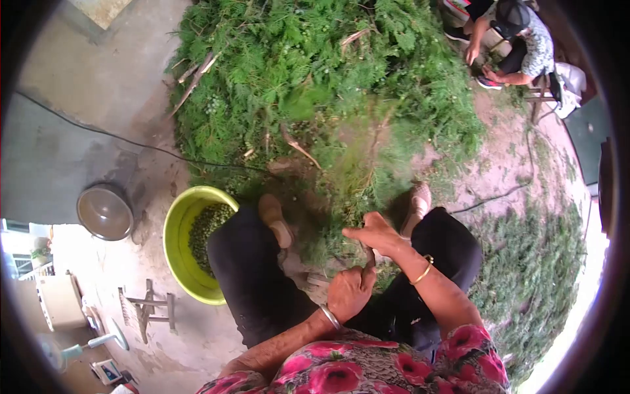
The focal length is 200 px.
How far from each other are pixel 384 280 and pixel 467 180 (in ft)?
1.883

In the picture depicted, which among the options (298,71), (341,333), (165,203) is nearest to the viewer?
(341,333)

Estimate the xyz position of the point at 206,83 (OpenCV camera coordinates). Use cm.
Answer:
(-43.5, -45.7, 71.5)

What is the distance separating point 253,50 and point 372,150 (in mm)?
535

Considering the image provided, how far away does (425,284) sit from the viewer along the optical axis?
278 millimetres

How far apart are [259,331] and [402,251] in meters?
0.319

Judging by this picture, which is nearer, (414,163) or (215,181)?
(414,163)

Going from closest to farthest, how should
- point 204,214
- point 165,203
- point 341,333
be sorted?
1. point 341,333
2. point 204,214
3. point 165,203

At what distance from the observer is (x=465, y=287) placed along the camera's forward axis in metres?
0.281

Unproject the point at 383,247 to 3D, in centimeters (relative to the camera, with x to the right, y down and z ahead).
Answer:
(13.9, 10.6, 33.5)

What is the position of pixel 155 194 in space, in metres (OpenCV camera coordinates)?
(-0.893, 0.030, 0.955)

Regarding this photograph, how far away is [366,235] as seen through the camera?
1.184ft

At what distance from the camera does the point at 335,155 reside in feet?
2.633

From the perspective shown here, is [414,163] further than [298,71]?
Yes

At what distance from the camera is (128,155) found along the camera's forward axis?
96.1cm

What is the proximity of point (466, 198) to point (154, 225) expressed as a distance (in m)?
1.636

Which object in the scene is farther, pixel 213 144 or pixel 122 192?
pixel 122 192

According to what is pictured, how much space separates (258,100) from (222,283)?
1.920 ft

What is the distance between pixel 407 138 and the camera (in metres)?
0.762

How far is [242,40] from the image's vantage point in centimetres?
54.4

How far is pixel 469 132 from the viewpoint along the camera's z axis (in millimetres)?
673

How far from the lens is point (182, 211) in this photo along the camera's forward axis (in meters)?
0.738

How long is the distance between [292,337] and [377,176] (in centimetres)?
39.5
